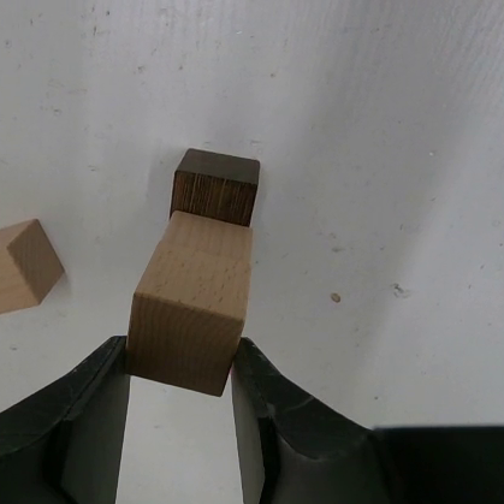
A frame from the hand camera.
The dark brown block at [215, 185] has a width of 1 inch.
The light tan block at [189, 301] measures 1 inch across.
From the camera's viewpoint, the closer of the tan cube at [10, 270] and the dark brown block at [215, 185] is the dark brown block.
